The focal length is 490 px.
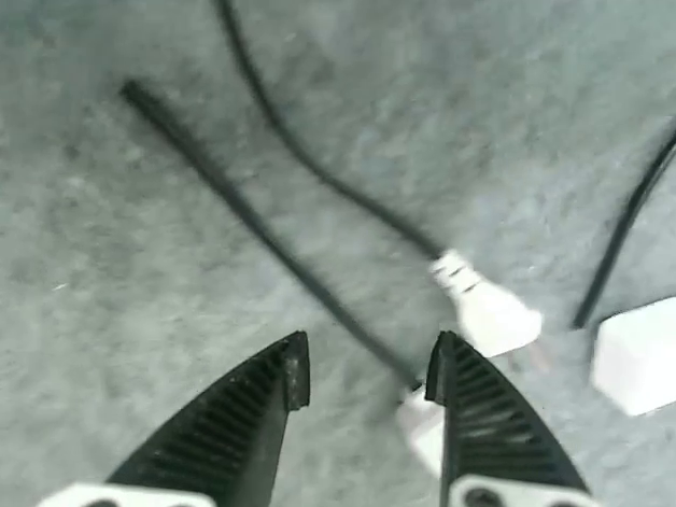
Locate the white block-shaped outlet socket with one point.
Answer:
(641,368)

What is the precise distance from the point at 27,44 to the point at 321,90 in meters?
0.08

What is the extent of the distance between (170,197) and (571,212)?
166 millimetres

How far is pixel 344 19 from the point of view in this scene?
0.14 m

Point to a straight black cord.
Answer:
(239, 205)

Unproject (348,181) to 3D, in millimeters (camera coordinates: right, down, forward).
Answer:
(4, -25, 169)

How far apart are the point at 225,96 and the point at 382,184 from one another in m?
0.06

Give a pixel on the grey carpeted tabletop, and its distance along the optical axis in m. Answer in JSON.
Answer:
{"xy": [99, 264], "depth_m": 0.157}

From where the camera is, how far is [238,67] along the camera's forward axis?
0.14m

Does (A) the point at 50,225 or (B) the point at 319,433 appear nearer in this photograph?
(A) the point at 50,225

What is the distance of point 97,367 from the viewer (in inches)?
6.85

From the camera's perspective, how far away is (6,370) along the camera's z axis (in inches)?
6.47

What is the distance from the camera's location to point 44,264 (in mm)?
152

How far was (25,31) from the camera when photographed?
0.408 feet

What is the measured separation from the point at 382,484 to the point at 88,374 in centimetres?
15.6

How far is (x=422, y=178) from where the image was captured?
180mm

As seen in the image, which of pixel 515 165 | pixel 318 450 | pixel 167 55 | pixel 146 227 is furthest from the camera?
pixel 318 450

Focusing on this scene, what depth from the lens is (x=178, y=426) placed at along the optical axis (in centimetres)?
9.0

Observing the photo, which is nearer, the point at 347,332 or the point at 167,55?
the point at 167,55

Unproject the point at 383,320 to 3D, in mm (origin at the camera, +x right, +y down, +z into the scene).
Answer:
(19, 28, 204)
